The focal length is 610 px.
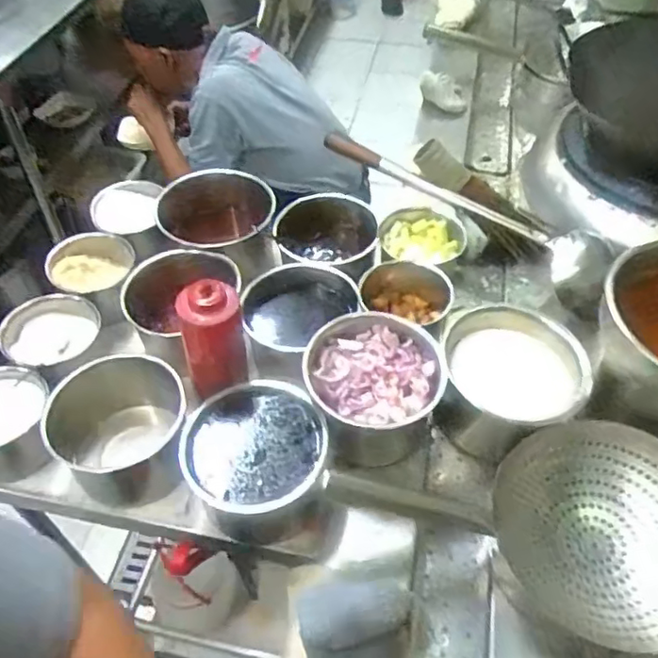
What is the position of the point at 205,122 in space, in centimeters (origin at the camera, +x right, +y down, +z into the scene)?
(-30.9, -51.5, 151.3)

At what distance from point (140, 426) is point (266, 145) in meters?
0.938

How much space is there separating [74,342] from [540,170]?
34.06 inches

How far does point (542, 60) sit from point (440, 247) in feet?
2.464

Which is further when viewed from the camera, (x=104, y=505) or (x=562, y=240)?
(x=562, y=240)

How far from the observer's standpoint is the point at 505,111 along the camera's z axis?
135.4cm

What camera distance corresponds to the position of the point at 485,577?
699 mm

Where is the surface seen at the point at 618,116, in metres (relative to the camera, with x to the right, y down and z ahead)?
(0.556, -0.408, 1.165)

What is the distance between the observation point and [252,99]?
1529 millimetres

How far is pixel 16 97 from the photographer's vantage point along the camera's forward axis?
1758mm

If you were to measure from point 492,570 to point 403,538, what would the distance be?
0.106 m

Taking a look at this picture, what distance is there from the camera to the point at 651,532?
68.3cm

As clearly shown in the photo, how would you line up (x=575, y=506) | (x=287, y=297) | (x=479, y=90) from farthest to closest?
(x=479, y=90) → (x=287, y=297) → (x=575, y=506)

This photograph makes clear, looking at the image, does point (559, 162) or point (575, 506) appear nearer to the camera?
point (575, 506)

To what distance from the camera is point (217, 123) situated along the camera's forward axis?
151.2 centimetres

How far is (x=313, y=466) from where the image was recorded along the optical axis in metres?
0.650

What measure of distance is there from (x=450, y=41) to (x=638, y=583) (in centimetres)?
124.8

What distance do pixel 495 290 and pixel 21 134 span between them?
1.316 meters

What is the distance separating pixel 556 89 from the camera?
1.379 meters

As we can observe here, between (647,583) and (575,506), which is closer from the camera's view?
(647,583)

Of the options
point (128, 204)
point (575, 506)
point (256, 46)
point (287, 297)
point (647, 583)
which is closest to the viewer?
point (647, 583)

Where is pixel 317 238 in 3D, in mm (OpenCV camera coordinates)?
(-19, -147, 982)

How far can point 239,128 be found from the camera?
150.0 cm
